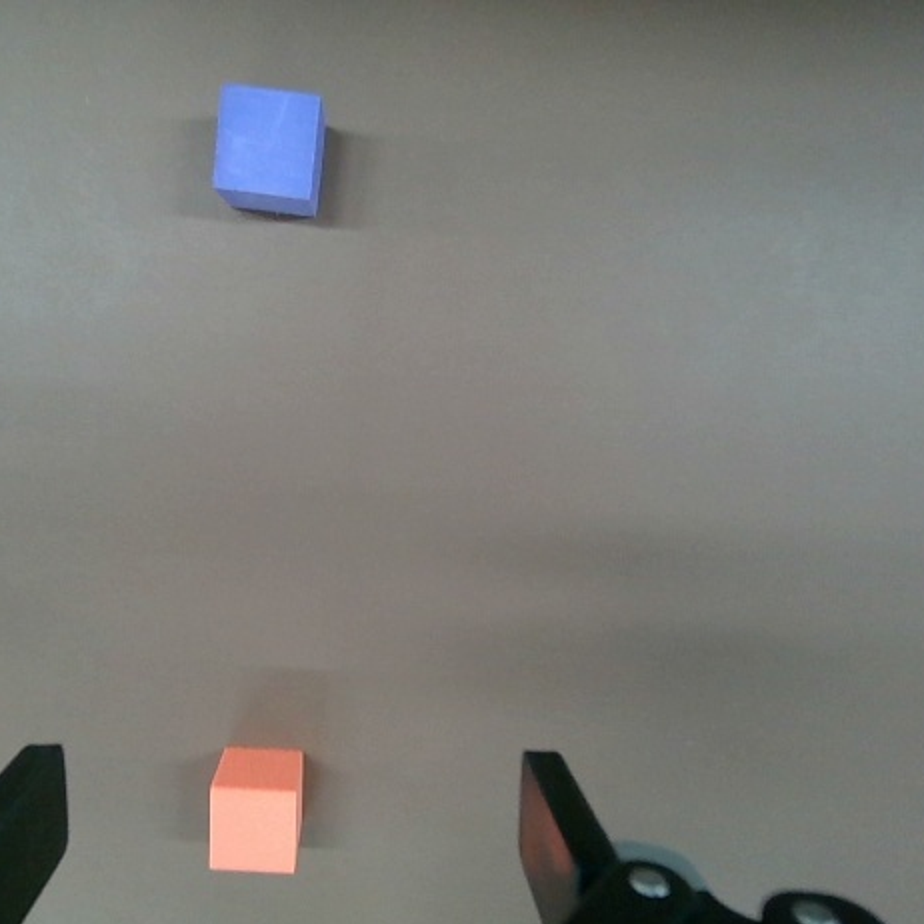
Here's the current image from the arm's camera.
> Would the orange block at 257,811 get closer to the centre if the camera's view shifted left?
Yes
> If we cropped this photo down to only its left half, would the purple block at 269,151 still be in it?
Yes
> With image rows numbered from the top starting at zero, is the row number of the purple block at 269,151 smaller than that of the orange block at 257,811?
Yes
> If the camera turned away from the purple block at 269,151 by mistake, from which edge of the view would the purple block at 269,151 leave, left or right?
Left
